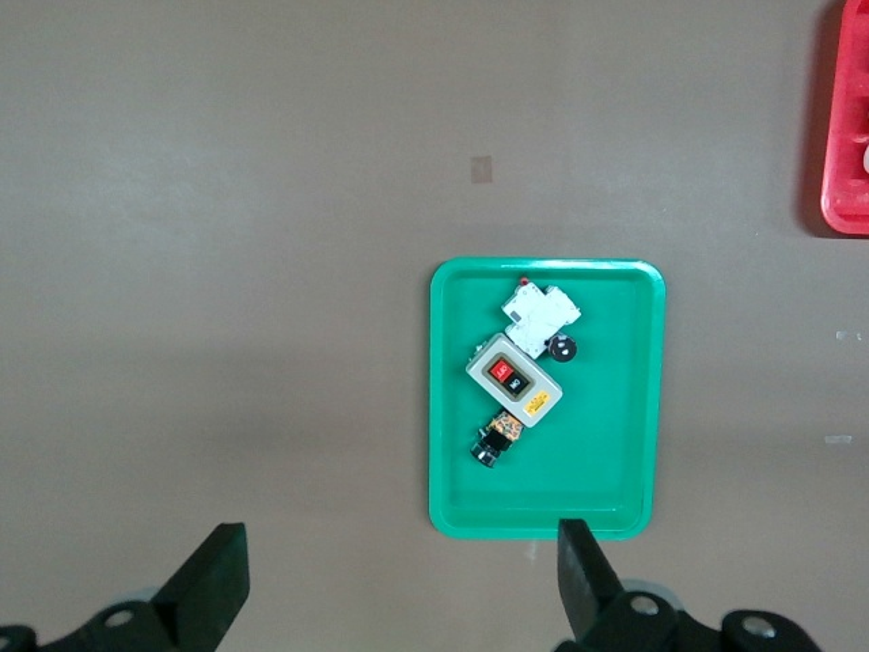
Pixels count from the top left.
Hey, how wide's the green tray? 26.4 cm
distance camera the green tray 62.6 cm
